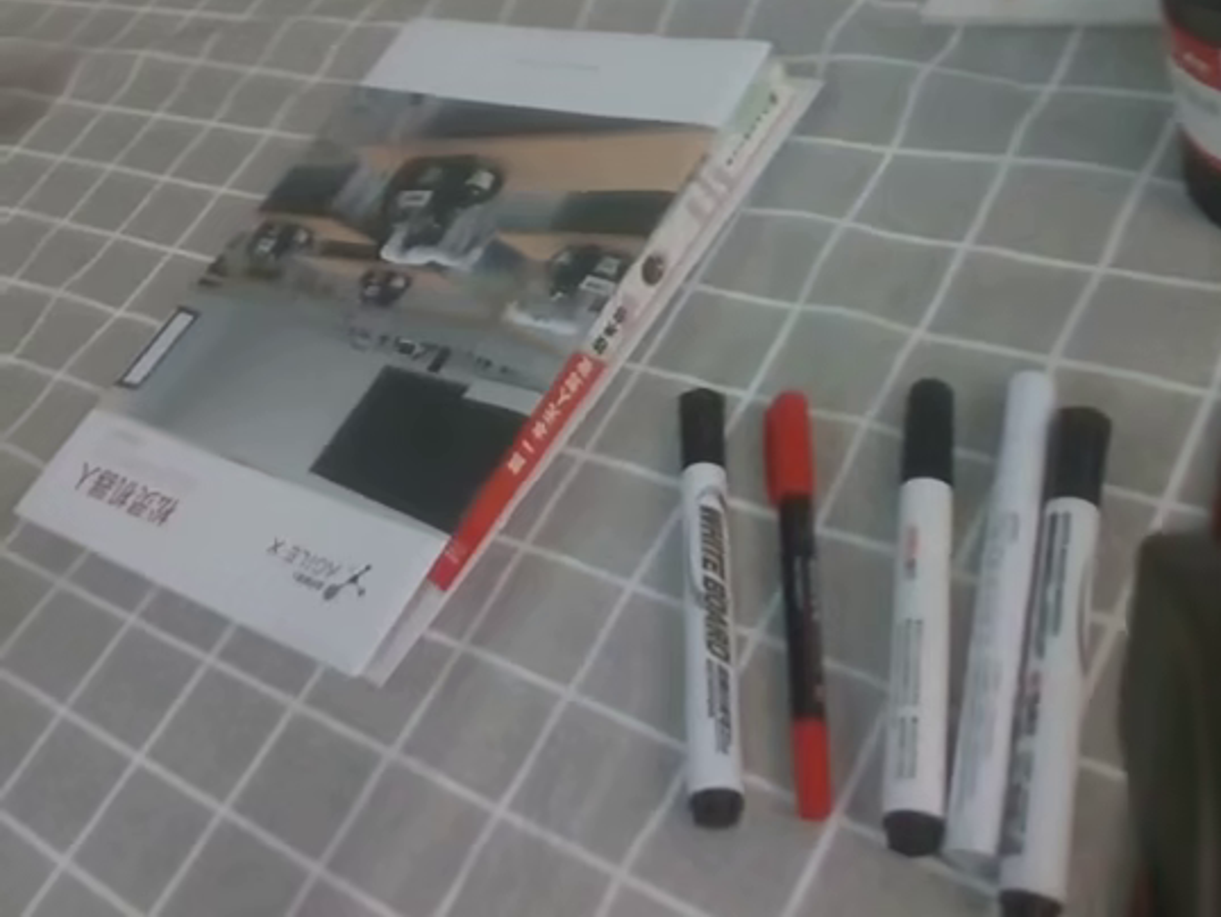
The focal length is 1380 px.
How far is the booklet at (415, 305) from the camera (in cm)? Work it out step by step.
Real size ~ 27.9 cm
Endpoints: (197, 600), (617, 35)
Size in pixels = sqrt((617 - 197)**2 + (600 - 35)**2) = 704 px
Depth = focal length * real size / size in pixels = 1380 * 27.9 / 704 = 54.7 cm
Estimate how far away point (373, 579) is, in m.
0.447
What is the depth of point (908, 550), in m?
0.391
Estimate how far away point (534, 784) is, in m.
0.402
